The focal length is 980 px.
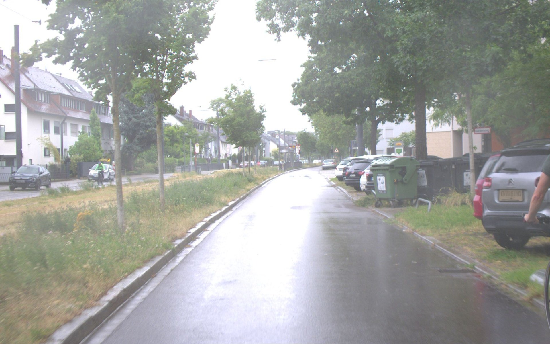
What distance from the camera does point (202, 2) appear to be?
23883 mm

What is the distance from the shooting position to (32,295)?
30.8 feet

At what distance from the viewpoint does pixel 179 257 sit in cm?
1442

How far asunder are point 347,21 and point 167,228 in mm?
12011

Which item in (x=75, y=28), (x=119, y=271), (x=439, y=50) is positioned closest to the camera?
(x=119, y=271)

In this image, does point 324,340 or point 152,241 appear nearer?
point 324,340

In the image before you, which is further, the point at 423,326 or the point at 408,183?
the point at 408,183

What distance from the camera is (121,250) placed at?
43.5 feet

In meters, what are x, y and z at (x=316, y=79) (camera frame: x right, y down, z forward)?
(2.51, -5.15, 57.18)

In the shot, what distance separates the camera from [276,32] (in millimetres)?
32519

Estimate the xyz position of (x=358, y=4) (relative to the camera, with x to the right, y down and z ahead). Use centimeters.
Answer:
(245, -467, 2820)

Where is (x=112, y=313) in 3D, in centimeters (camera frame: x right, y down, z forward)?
(-153, 137, 934)

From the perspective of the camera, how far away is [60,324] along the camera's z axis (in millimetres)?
8104

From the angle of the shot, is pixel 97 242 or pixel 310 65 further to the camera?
pixel 310 65

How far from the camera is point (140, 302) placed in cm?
1028

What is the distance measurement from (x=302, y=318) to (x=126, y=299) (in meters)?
1.93

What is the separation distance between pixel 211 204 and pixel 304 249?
11.1 meters

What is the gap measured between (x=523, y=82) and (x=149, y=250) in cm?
3067

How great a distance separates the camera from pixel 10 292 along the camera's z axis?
31.8 feet

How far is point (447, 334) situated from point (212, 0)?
1451 cm

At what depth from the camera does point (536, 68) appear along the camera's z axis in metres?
34.5

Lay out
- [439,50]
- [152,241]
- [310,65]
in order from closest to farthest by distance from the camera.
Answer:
[152,241] → [439,50] → [310,65]

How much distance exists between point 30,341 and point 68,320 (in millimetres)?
852
